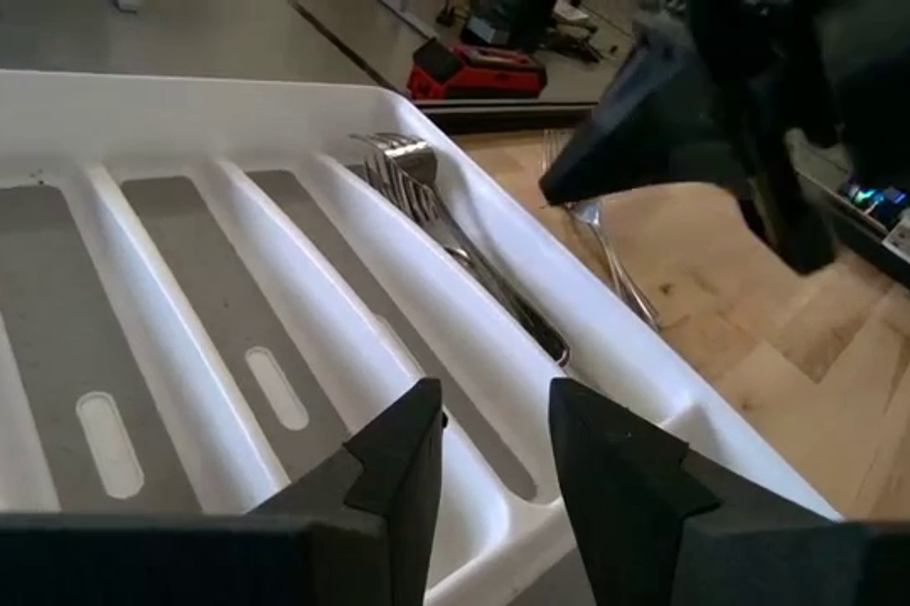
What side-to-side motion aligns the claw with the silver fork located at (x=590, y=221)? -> 4.1 in right
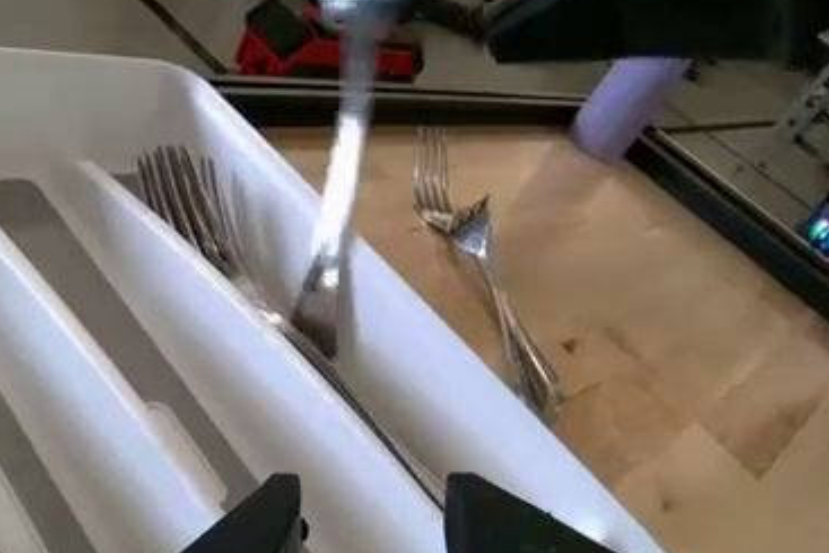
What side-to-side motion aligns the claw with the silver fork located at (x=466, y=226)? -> 3.4 in right
